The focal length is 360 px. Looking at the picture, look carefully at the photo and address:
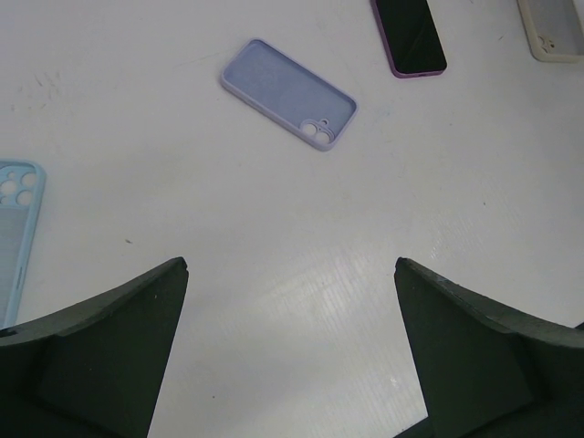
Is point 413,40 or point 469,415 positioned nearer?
point 469,415

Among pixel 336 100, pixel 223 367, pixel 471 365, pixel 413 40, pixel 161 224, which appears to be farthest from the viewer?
pixel 413 40

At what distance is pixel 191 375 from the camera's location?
1.059 feet

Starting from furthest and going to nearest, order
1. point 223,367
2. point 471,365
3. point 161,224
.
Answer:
point 161,224 → point 223,367 → point 471,365

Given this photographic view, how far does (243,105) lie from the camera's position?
39.8cm

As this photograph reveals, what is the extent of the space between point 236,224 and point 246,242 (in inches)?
0.84

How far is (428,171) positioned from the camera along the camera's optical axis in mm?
403

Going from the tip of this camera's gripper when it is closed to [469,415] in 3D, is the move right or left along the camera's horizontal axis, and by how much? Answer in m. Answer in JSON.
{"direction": "right", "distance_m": 0.045}

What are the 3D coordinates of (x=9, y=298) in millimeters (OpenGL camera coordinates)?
(-256, -67, -318)

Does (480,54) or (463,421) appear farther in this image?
(480,54)

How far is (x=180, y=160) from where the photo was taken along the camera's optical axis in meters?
0.373

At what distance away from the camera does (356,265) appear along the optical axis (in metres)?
0.366

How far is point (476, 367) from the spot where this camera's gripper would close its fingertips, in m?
0.081

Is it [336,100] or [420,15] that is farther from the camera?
[420,15]

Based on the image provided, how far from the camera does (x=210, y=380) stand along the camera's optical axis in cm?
32.3

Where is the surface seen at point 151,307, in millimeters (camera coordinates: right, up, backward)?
(-45, -26, -112)

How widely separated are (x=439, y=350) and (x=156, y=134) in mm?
357

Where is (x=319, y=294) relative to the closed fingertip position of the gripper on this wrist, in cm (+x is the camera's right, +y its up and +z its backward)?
(2.7, -5.2, -20.5)

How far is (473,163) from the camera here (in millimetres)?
412

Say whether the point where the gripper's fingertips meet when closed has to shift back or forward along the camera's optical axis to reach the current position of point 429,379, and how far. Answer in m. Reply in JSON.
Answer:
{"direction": "back", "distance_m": 0.037}

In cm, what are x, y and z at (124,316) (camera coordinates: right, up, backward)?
(-4.5, -2.4, -9.5)

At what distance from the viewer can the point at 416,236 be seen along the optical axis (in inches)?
15.02

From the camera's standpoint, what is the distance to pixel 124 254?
34.3cm

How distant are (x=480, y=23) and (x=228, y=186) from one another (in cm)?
40.0

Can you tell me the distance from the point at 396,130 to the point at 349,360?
0.258 metres

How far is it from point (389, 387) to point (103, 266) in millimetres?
295
